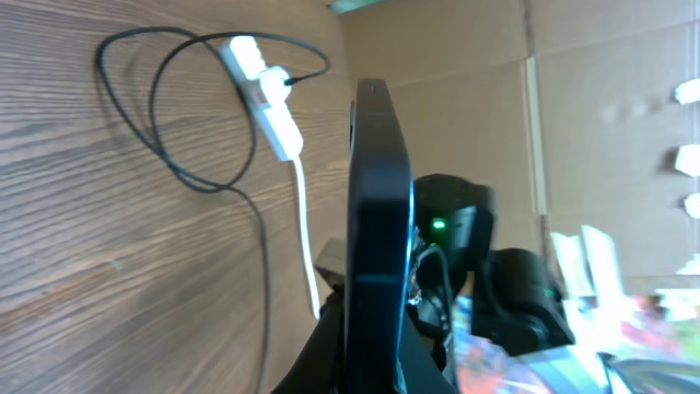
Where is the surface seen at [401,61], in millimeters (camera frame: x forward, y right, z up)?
(910, 131, 349)

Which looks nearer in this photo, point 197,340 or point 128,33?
point 128,33

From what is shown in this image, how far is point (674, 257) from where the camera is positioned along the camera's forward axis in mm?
823

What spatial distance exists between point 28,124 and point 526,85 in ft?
2.924

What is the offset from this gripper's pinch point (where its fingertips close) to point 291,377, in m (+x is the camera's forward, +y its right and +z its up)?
(-0.038, -0.009, 0.005)

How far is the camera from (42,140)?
0.959 feet

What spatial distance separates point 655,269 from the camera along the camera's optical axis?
843 millimetres

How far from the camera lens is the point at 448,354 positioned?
0.782ft

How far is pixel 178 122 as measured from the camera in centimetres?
42.4

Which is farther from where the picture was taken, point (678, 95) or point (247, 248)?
point (678, 95)

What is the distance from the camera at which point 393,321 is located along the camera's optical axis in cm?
6.1

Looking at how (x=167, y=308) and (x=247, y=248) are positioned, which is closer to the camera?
(x=167, y=308)

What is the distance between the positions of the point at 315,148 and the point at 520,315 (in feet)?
1.778

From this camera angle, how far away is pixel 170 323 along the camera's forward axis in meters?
0.386

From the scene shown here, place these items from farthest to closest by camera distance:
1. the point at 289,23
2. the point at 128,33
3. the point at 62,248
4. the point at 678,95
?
the point at 678,95 → the point at 289,23 → the point at 128,33 → the point at 62,248

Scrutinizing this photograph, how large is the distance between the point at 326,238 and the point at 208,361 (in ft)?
1.182

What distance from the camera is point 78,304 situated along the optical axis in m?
0.304

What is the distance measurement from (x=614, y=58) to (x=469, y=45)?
1.004ft

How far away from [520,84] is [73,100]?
33.43 inches

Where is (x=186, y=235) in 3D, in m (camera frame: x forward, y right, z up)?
(0.417, -0.194, -0.045)

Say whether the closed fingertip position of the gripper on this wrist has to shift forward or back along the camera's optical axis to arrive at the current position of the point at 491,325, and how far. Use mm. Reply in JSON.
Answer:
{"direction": "forward", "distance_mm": 198}

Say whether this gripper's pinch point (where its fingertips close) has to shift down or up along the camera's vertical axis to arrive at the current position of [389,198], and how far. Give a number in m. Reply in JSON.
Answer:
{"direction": "up", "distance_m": 0.034}

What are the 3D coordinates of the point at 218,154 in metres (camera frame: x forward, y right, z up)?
(0.480, -0.180, 0.058)

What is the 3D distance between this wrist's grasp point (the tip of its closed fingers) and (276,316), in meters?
0.504

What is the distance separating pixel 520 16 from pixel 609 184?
442 millimetres

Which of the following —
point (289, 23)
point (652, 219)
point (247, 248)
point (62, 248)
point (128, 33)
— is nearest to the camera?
point (62, 248)

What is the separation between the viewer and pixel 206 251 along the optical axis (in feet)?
1.454
